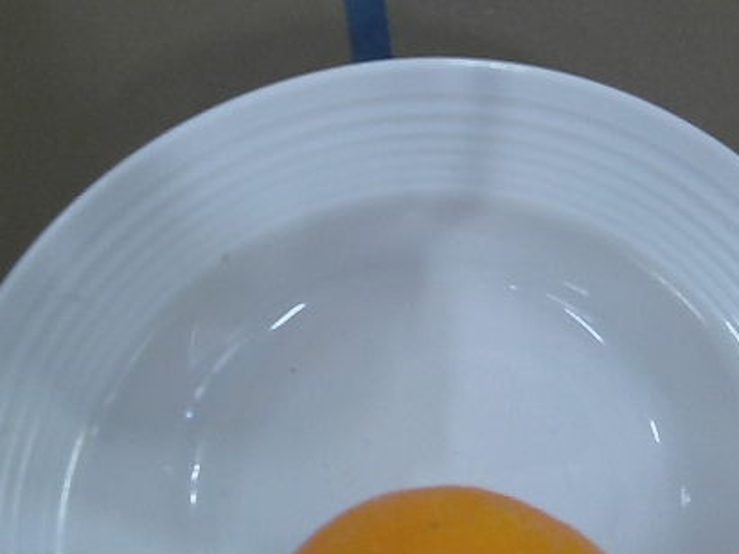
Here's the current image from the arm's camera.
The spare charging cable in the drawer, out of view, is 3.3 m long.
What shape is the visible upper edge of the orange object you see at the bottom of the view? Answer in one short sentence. Its visible upper edge is a rounded curve.
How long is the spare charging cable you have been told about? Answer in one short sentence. The spare charging cable is 3.3 m long.
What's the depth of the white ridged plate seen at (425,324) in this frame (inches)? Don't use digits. eight inches
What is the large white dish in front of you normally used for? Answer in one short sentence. It is normally used for holding or serving food.
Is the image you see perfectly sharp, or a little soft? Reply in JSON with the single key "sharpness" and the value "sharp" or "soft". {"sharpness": "soft"}
